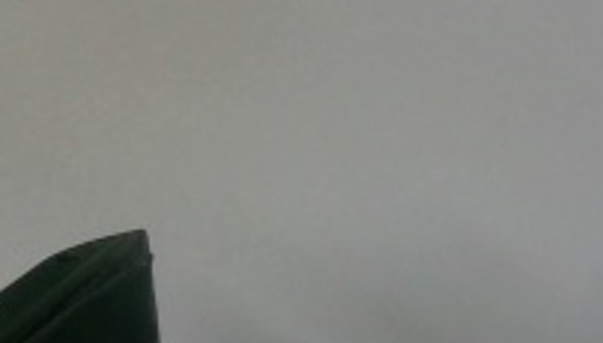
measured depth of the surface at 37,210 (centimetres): 19.4
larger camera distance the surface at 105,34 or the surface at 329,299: surface at 105,34
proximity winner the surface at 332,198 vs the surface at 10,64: surface at 332,198
